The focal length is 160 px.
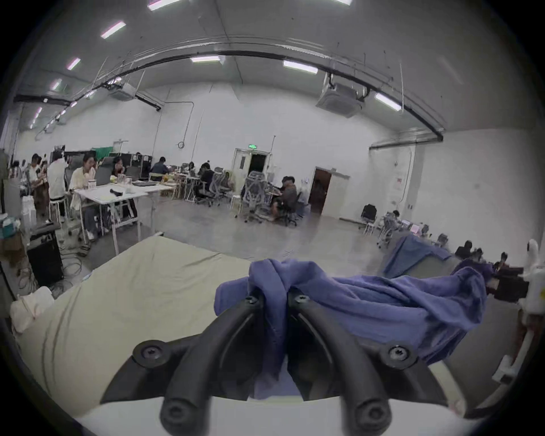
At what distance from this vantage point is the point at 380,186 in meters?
6.72

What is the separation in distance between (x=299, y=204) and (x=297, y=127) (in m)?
3.45

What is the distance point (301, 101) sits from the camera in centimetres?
591.5

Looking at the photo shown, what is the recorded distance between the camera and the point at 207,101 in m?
5.86

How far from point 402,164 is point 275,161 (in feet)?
20.38

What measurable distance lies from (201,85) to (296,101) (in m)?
4.69

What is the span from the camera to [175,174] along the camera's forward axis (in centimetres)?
439.1

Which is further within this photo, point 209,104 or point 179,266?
point 209,104

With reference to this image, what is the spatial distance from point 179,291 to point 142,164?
830.5 centimetres

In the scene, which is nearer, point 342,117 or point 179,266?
point 179,266

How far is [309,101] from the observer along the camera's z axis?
590.0cm

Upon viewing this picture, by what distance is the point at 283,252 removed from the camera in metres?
2.72

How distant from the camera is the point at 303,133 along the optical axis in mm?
6314

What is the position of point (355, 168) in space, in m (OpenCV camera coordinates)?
(3.816, -2.300, 6.627)

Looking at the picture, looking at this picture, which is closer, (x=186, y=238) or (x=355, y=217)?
(x=186, y=238)

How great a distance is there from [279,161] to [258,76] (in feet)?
13.01

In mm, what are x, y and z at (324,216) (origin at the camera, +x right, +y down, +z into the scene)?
(2410, -111, 7246)

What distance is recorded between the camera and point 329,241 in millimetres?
3857

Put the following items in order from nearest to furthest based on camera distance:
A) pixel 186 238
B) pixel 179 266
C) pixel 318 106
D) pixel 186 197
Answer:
pixel 179 266
pixel 186 238
pixel 318 106
pixel 186 197

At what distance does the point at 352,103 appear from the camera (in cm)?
277.1

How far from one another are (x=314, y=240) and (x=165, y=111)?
9035mm

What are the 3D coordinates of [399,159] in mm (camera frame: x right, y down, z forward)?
(6325, -2935, 6138)

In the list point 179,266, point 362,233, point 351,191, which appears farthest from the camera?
point 351,191
